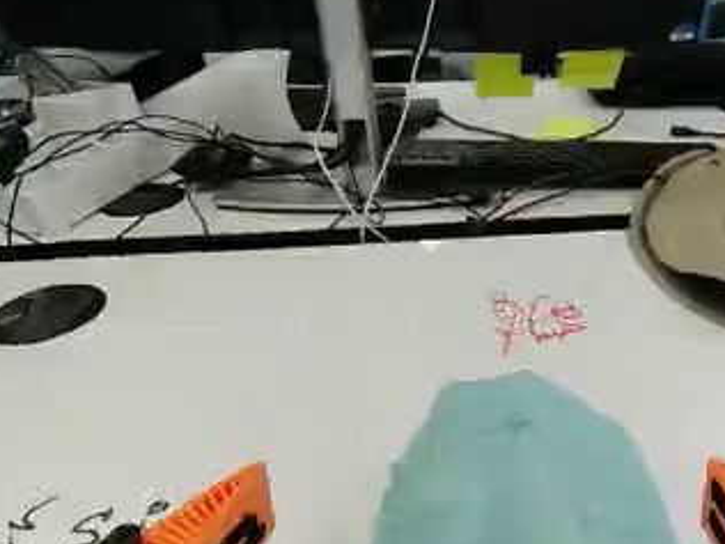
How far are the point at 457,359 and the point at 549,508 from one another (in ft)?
0.625

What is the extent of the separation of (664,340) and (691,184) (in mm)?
258

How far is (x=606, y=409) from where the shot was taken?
33.7 centimetres

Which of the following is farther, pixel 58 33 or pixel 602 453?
pixel 58 33

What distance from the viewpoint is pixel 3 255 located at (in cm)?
61.4

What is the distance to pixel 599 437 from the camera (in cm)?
26.3

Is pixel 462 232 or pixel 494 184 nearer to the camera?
pixel 462 232

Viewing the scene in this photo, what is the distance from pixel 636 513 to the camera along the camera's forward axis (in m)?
0.225

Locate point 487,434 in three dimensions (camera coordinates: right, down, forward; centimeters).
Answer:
(6.2, 8.1, 26.1)

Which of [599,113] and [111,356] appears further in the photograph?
[599,113]

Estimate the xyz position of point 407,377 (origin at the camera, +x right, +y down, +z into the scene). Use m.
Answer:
(0.032, 0.076, 0.392)

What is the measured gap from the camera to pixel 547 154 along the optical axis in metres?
0.650

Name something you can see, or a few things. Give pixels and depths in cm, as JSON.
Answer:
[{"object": "small red scribble", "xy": [538, 322], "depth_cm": 43.0}, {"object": "black disc", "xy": [44, 315], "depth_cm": 50.7}]

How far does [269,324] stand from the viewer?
468 millimetres

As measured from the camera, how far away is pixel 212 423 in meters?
0.376

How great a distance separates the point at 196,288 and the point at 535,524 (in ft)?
1.295

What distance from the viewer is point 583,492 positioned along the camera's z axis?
0.226 meters

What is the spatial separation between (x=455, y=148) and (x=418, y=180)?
0.279ft
